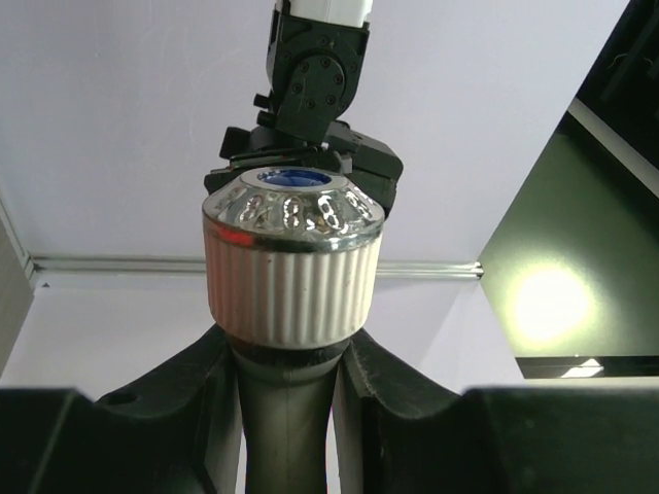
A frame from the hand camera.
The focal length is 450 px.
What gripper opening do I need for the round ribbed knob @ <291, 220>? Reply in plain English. Something like 3.7 centimetres.
